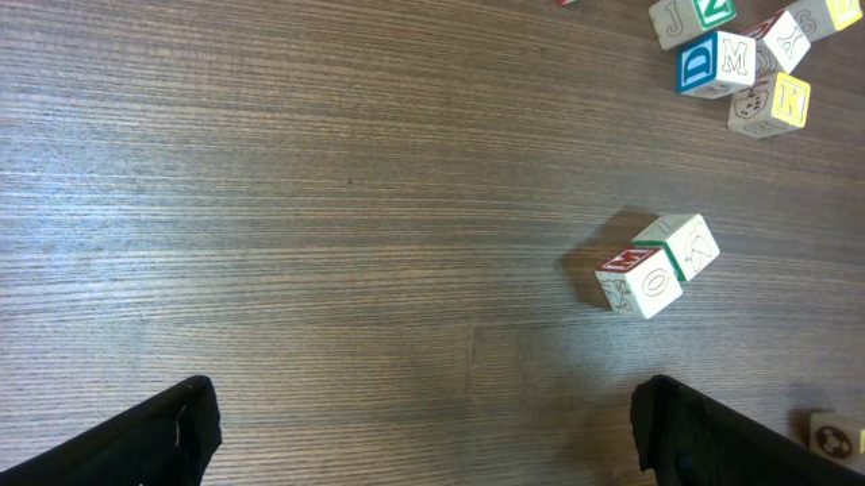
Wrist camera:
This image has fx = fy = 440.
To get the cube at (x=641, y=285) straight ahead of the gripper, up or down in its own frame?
down
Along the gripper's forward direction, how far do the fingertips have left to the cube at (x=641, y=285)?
13.8 centimetres
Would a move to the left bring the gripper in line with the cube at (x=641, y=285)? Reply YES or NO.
NO
